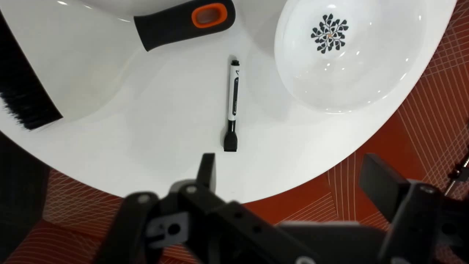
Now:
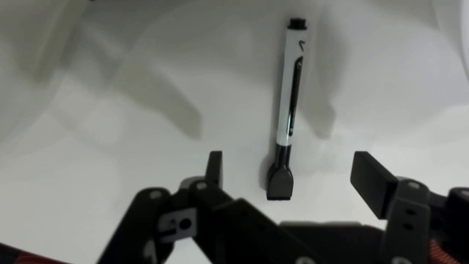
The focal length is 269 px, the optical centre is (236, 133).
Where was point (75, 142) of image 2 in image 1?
[124, 115]
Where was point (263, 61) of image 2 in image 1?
[220, 78]
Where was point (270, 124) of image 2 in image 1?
[225, 109]
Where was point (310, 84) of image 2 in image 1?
[243, 90]
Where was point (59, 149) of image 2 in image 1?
[115, 118]
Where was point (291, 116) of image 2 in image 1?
[234, 105]
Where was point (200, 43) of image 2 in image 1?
[191, 69]
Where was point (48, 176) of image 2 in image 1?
[106, 134]
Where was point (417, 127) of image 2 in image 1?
[299, 114]
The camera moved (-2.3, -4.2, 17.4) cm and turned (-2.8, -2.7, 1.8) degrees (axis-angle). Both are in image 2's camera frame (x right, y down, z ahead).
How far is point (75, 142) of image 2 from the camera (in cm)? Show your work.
Match in image 1: (124, 115)
Lens distortion: small
Without the rotation = (124, 115) rotated by (2.8, 2.7, -1.8) degrees = (137, 105)
Shift in x = 137 - 75 = 62 px
Pixels from centre = 137 - 236 = -99 px
Depth = (focal length × move right - pixels from centre × move ahead) / shift = (269 × (-2.3) - (-99) × 17.4) / 62 = (-618.7 - (-1722.6)) / 62 = 1103.9 / 62 = 17.8 cm
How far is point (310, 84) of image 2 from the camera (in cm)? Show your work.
Match in image 1: (243, 90)
Lens distortion: small
Without the rotation = (243, 90) rotated by (2.8, 2.7, -1.8) degrees = (254, 76)
Shift in x = 254 - 310 = -56 px
Pixels from centre = 254 - 236 = 18 px
Depth = (focal length × move right - pixels from centre × move ahead) / shift = (269 × (-2.3) - 18 × 17.4) / (-56) = (-618.7 - 313.2) / (-56) = -931.9 / (-56) = 16.6 cm
